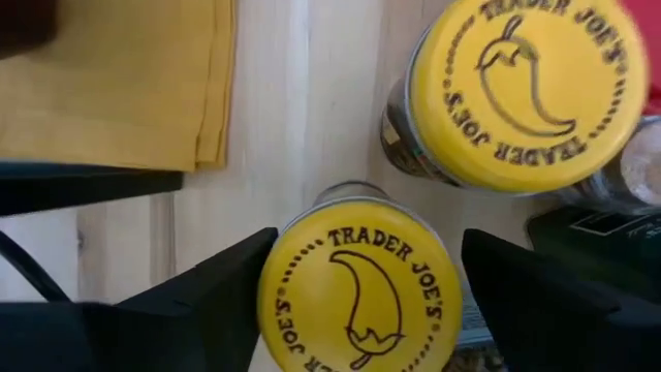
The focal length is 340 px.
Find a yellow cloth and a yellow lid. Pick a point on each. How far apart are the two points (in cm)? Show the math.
Yellow cloth: pixel (116, 96), depth ≈ 17.6 cm
Yellow lid: pixel (358, 306), depth ≈ 7.6 cm
Offset in the image plane ≈ 14.4 cm
Depth offset = 17.6 - 7.6 = 10.0 cm
Distance = √(offset in the image plane² + depth offset²) = √(14.4² + 10.0²) = 17.5 cm
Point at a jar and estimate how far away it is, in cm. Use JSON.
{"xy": [621, 190], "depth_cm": 12.2}
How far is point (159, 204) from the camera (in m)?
0.188
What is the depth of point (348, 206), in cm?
7.7
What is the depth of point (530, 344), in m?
0.074
